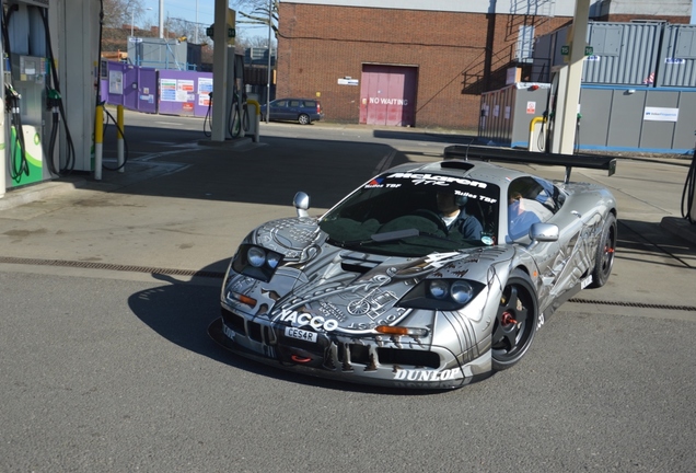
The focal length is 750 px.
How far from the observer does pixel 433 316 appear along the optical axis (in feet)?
14.4

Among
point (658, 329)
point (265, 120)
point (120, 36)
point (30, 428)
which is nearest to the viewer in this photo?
point (30, 428)

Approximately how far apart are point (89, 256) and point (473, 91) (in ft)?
135

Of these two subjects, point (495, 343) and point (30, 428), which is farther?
point (495, 343)

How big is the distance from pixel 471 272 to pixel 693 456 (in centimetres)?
158

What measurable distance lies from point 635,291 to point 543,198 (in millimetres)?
1769

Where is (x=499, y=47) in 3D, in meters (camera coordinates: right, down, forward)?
(9.21, -11.47, 45.69)

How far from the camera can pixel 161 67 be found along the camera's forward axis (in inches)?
1879

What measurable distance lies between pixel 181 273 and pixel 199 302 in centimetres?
109

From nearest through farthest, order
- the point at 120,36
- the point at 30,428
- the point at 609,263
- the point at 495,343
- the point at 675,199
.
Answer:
the point at 30,428 → the point at 495,343 → the point at 609,263 → the point at 675,199 → the point at 120,36

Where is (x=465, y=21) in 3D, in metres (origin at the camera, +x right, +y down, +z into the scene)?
(7.14, -13.04, 45.62)

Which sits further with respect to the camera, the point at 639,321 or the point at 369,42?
the point at 369,42

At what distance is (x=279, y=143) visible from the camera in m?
23.7

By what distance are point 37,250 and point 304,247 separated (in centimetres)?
407

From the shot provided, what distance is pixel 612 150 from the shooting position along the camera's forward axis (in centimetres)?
2858

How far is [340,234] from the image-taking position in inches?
220

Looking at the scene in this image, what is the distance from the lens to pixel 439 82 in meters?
46.5

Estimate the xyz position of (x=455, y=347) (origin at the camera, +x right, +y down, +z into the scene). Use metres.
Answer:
(0.63, 0.64, 4.37)

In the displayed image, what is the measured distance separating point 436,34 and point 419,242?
140 ft

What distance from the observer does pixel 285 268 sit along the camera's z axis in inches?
196

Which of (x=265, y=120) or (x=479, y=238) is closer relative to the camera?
(x=479, y=238)

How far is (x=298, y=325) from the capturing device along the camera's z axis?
4.44m

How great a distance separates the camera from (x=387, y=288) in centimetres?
463
